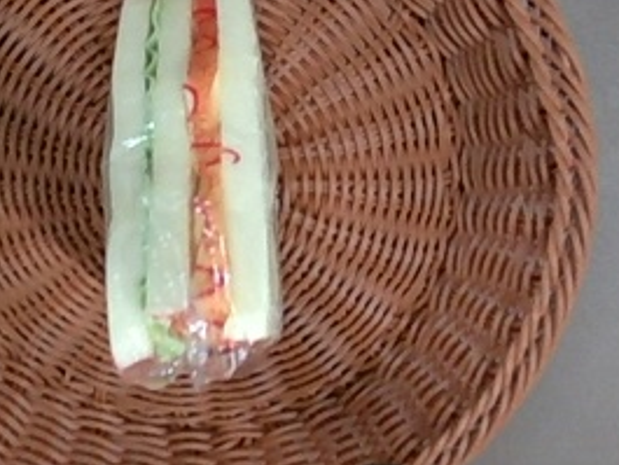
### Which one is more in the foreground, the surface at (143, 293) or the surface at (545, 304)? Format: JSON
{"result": "surface at (143, 293)"}

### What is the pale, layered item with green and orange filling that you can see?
A sandwich

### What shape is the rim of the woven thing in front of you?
Round

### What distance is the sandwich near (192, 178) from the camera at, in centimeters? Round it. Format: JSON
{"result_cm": 28}

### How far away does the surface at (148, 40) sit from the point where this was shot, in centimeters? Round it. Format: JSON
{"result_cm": 31}

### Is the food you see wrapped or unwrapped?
Wrapped in clear plastic

